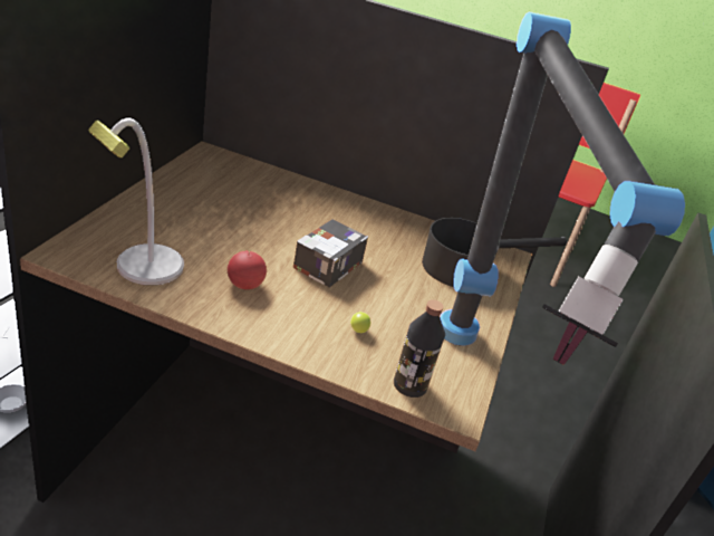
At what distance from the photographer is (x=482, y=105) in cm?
169.5

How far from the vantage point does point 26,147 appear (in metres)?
1.33

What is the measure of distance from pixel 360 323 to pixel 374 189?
1.974ft

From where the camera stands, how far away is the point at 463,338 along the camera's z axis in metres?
1.45

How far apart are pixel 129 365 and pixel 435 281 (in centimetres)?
100.5

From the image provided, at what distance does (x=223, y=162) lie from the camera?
1.94m

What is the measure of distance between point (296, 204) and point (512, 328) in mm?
1428

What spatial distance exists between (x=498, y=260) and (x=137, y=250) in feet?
2.90

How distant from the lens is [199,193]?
1.77 metres

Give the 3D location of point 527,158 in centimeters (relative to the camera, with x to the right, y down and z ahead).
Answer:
(42.4, -27.4, 172.1)

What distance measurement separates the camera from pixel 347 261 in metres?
1.57

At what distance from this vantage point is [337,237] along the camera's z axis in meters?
1.58

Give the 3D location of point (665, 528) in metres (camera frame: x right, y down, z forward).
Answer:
(0.530, 0.448, 1.188)

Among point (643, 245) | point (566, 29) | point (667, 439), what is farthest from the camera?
point (667, 439)

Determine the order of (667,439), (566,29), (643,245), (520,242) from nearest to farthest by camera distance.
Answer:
(643,245) < (566,29) < (667,439) < (520,242)

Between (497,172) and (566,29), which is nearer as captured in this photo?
(566,29)

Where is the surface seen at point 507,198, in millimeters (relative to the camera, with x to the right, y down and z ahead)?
(286, -133, 1315)

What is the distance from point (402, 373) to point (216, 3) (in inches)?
43.91

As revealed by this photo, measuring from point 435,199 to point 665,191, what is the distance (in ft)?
3.12

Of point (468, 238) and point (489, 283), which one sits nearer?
point (489, 283)

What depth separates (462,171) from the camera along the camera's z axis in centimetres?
179.6

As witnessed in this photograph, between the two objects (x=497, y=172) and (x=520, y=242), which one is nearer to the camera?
(x=497, y=172)

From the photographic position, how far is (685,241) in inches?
65.67
